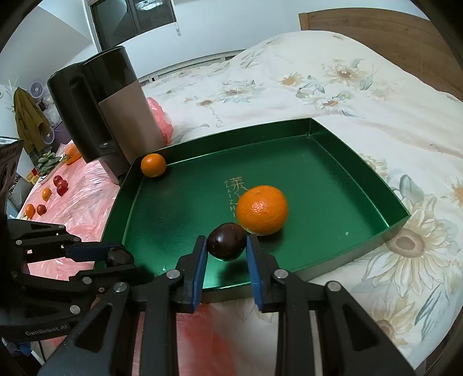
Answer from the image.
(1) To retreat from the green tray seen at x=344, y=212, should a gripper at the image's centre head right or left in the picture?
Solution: left
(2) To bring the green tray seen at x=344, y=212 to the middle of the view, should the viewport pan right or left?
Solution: right
